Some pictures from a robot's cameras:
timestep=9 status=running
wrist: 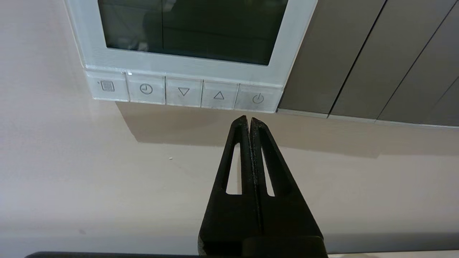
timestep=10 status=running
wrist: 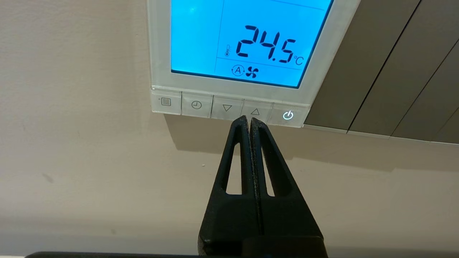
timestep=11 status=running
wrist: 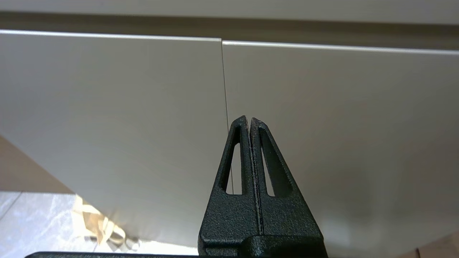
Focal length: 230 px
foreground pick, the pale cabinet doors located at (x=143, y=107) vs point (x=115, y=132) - The pale cabinet doors located at (x=143, y=107)
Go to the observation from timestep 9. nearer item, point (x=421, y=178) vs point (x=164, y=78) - Point (x=164, y=78)
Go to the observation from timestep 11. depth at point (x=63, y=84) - 33.1 cm
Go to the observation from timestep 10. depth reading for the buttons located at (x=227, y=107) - 12.7 cm
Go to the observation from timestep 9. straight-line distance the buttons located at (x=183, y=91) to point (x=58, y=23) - 5.8 cm
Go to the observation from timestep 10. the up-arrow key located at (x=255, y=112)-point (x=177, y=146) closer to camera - The up-arrow key located at (x=255, y=112)
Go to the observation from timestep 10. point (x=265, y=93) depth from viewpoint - 12.2 cm
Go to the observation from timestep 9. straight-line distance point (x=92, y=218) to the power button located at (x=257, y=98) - 18.8 cm
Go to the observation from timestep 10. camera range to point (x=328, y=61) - 11.1 cm
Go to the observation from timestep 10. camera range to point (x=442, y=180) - 19.8 cm
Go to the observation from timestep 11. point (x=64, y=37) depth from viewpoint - 26.9 cm
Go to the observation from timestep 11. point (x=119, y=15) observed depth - 23.8 cm
